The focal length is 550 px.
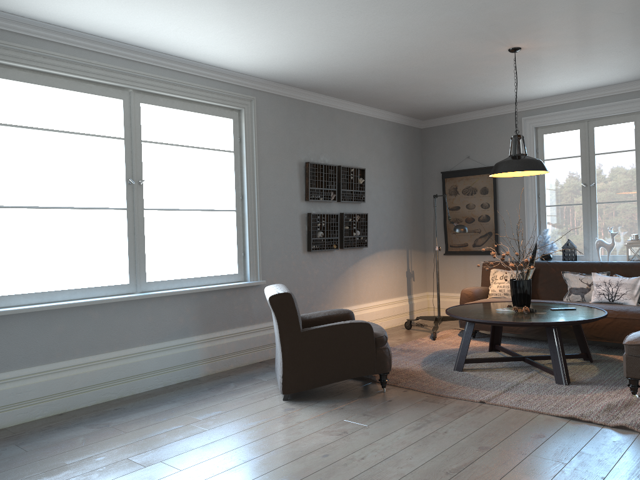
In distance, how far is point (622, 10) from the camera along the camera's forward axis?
13.1 ft

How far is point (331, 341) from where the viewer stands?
13.2ft

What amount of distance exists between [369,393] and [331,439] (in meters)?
0.95

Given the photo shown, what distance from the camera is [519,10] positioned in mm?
3931

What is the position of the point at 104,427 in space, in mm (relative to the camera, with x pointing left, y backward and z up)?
(1388, -3573, -1234)

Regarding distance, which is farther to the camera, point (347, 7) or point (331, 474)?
point (347, 7)

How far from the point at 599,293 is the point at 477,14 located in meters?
3.06

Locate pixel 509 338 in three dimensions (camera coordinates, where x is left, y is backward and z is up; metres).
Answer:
(-2.05, -6.00, -1.10)

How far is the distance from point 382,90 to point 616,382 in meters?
3.59

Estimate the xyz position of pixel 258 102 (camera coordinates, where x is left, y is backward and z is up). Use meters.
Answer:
(0.61, -5.46, 1.32)

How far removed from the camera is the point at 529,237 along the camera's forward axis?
6.79 m

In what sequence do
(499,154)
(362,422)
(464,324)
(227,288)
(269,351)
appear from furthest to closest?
(499,154) > (464,324) > (269,351) > (227,288) > (362,422)

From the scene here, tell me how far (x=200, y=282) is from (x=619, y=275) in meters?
4.08

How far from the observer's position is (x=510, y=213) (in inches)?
274

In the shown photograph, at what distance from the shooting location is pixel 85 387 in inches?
160

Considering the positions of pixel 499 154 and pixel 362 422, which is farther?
pixel 499 154

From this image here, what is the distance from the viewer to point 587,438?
312 cm

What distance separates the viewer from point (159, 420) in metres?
3.67

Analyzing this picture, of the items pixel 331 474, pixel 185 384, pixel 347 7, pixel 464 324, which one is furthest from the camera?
pixel 464 324

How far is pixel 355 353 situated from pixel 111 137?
251 centimetres

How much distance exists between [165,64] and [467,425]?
3631mm

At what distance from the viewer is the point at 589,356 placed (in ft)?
15.7

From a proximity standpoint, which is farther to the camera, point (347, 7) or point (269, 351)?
point (269, 351)
